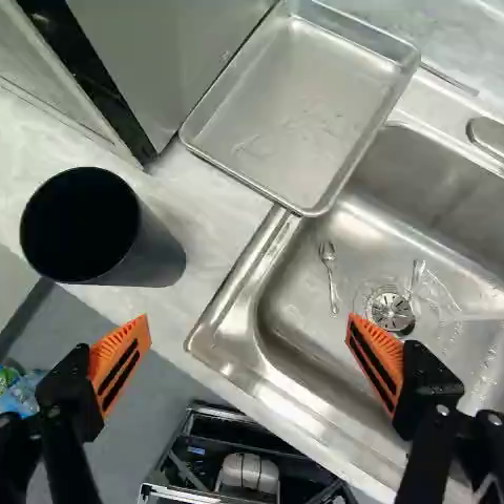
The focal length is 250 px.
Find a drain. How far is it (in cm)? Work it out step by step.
Location: (389, 309)
Edge pixels: (372, 293), (411, 331)
Span in the image = sqrt((411 - 372)^2 + (331 - 293)^2) = 54 px
Real span ≈ 11.3 cm
Distance from the camera = focal length * real span / span in the image = 250 * 11.3 / 54 = 52.3 cm
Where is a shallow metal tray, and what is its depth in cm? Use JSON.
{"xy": [291, 116], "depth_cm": 38.0}
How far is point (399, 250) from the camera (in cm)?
55.3
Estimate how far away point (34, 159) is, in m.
0.391
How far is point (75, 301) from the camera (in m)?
1.192
